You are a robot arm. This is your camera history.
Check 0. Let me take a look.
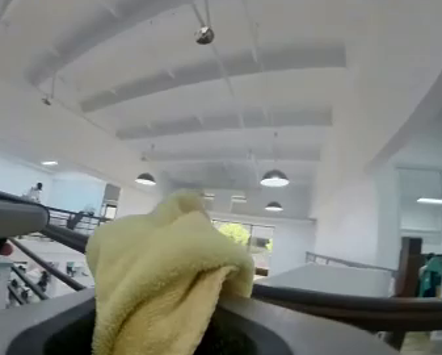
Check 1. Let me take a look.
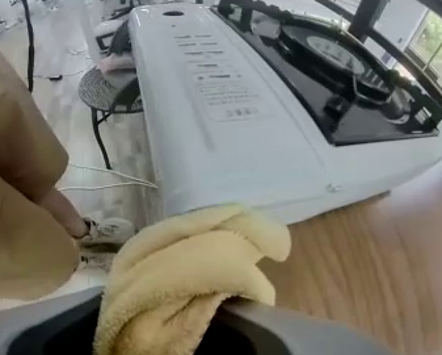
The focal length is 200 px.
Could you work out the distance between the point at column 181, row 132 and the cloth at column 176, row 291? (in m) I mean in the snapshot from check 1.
0.07
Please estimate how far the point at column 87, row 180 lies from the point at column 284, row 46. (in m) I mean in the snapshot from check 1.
1.04
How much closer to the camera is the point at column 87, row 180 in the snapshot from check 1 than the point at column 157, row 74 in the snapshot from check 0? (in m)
2.36
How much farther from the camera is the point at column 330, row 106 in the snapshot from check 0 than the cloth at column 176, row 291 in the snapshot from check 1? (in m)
3.71
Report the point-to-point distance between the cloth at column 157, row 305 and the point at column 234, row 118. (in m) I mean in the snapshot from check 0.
4.55
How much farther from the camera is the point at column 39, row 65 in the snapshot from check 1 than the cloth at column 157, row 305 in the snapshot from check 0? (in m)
1.19
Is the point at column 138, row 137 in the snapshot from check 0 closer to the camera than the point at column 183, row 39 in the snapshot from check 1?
No
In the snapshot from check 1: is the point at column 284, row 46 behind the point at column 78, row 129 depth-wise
No
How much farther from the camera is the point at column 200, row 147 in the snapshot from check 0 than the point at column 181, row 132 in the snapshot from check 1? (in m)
5.38
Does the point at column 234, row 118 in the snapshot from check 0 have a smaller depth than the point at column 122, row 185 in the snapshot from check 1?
No
